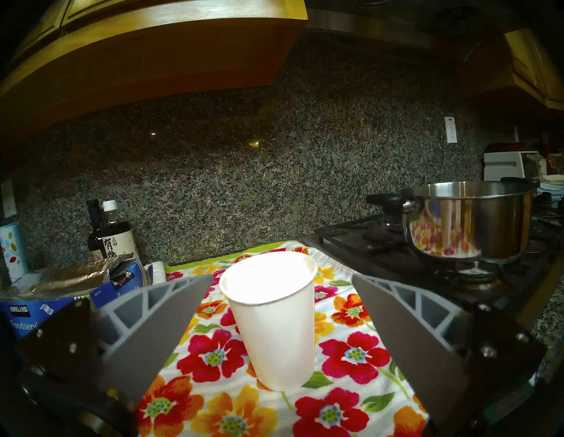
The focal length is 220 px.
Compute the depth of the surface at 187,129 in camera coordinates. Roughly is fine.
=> Roughly 54 cm from the viewpoint.
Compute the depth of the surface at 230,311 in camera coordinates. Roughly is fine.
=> Roughly 32 cm from the viewpoint.
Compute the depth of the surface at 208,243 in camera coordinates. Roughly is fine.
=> Roughly 60 cm from the viewpoint.
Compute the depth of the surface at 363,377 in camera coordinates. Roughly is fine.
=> Roughly 17 cm from the viewpoint.
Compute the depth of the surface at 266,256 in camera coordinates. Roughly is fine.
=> Roughly 22 cm from the viewpoint.
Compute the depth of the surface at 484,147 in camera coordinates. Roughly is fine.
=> Roughly 88 cm from the viewpoint.
